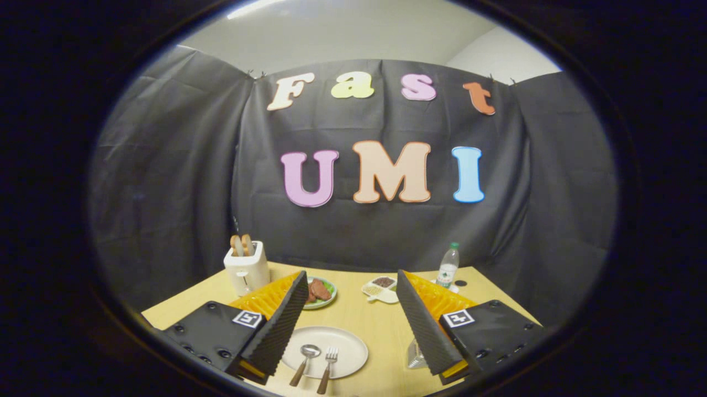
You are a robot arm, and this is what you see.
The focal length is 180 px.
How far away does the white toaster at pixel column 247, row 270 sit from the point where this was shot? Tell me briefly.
17.7 inches.

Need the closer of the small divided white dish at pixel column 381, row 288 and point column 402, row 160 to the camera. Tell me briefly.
The small divided white dish at pixel column 381, row 288 is nearer the lens.

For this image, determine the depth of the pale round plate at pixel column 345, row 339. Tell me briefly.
Somewhere near 12.6 inches.

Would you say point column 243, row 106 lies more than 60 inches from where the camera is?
No.

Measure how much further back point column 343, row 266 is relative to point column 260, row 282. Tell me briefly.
I'd say 15.7 inches.

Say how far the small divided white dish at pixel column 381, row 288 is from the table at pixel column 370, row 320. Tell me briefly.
The distance is about 7.3 inches.

